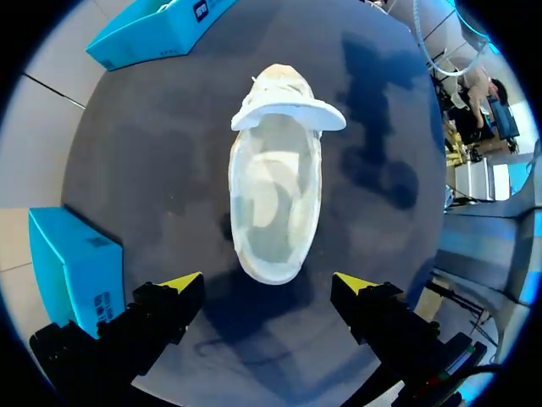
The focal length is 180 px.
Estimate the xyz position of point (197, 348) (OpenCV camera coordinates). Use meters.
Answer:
(-0.142, 0.281, 0.254)

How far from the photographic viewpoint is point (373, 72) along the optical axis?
257 mm

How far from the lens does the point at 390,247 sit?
26.1 centimetres

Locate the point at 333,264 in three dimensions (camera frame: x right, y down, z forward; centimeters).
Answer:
(10.0, 8.8, 25.8)

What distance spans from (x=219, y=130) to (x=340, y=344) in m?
0.454

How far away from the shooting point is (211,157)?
0.250 m

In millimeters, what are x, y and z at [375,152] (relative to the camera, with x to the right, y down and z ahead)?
(182, -95, 258)

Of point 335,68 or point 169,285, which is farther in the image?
point 335,68

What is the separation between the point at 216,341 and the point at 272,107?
14.20 inches

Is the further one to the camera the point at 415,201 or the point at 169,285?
the point at 415,201

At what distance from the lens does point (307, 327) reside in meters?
0.260

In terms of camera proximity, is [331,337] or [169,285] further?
[331,337]

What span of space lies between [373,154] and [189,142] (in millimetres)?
303

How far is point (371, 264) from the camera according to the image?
26.0 centimetres

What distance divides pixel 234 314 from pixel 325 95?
1.311 ft

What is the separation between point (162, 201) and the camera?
24.8 centimetres

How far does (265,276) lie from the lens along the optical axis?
137 mm

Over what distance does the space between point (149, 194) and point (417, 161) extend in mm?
500

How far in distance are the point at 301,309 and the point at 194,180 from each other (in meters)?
0.267

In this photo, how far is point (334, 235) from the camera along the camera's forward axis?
0.843 ft

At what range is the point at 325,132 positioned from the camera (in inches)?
10.00
